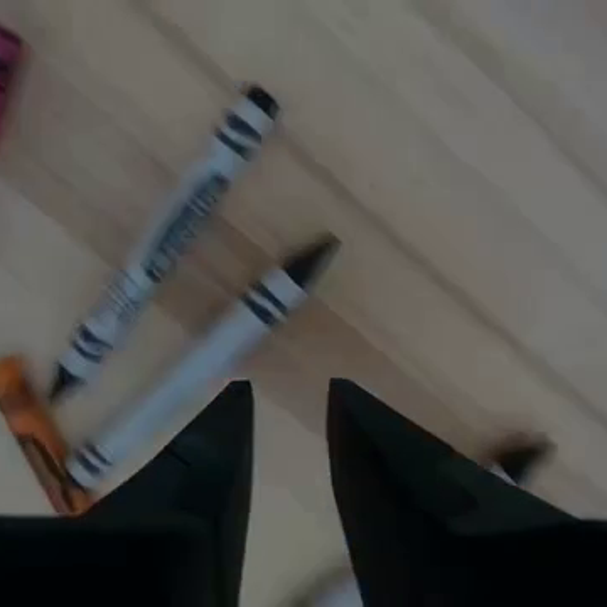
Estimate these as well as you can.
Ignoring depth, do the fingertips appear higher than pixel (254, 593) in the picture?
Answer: yes
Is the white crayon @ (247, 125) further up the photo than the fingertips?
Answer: yes
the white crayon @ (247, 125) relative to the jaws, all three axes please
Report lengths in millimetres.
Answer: left: 8 millimetres / up: 50 millimetres / forward: 35 millimetres
